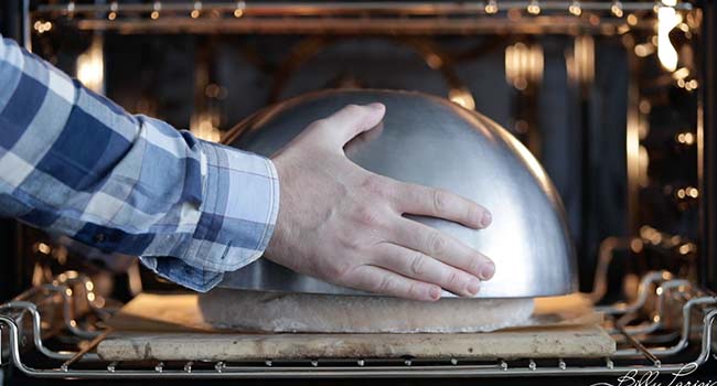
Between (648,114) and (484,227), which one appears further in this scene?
(648,114)

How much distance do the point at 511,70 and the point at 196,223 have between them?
0.76 meters

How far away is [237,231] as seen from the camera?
0.81 meters

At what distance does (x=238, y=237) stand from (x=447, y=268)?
164mm

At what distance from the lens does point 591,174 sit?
146cm

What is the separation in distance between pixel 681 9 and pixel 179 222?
54cm

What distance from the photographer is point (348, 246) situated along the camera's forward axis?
0.83 m

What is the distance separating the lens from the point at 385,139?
35.4 inches

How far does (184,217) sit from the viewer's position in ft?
2.57

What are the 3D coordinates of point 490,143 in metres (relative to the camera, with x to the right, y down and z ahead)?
(0.12, -0.04, 0.94)

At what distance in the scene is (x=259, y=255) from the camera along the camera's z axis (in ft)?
2.71

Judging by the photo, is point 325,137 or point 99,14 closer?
point 325,137

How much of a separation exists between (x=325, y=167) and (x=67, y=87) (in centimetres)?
20

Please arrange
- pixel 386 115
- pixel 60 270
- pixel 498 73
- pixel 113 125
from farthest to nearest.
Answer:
1. pixel 498 73
2. pixel 60 270
3. pixel 386 115
4. pixel 113 125

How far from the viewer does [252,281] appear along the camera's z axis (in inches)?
34.4

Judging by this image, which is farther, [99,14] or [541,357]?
[99,14]

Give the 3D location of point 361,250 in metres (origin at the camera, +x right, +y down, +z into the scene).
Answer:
(0.00, 0.04, 0.83)

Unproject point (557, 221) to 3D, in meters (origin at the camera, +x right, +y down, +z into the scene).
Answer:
(0.18, 0.03, 0.96)

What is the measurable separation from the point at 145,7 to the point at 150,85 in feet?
1.21

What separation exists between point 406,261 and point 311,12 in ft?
1.57

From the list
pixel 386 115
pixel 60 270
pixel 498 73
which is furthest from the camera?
pixel 498 73

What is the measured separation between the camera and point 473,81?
1449mm

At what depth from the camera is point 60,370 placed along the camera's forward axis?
2.67 feet
